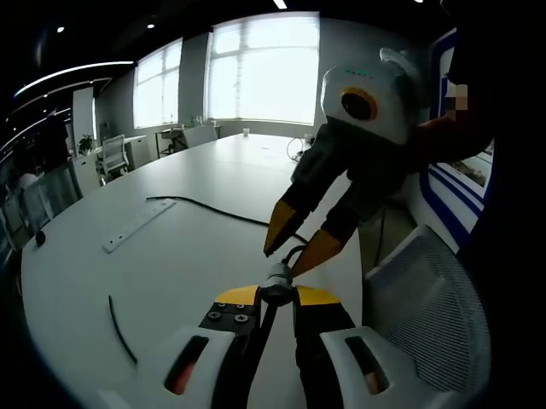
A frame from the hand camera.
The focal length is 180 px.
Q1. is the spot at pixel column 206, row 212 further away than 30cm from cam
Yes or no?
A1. Yes.

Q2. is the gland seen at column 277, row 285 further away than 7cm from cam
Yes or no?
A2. Yes.

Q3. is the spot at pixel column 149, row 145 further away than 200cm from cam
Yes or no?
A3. Yes.

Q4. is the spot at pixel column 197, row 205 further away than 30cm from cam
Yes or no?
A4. Yes.

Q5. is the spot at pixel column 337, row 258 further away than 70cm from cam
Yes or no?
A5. No.

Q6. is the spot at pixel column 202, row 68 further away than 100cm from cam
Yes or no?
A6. Yes.

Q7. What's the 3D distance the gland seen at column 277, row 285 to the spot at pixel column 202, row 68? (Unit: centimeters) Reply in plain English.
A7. Taking depth into account, the gland seen at column 277, row 285 and the spot at pixel column 202, row 68 are 324.3cm apart.

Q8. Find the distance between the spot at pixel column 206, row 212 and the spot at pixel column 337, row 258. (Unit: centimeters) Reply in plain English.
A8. The spot at pixel column 337, row 258 lies at a distance from the spot at pixel column 206, row 212 of about 37.2cm.

